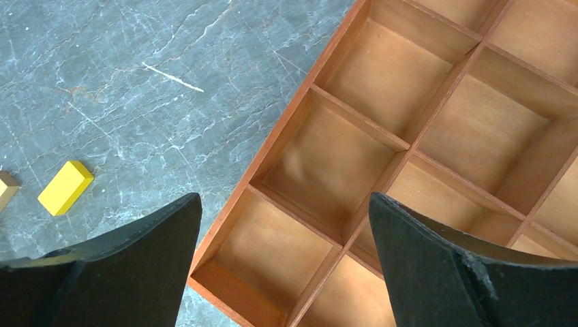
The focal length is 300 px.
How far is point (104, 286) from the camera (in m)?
0.071
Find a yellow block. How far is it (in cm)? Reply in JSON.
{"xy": [63, 191], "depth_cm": 27.6}
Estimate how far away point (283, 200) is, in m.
0.239
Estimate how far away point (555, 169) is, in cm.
18.6
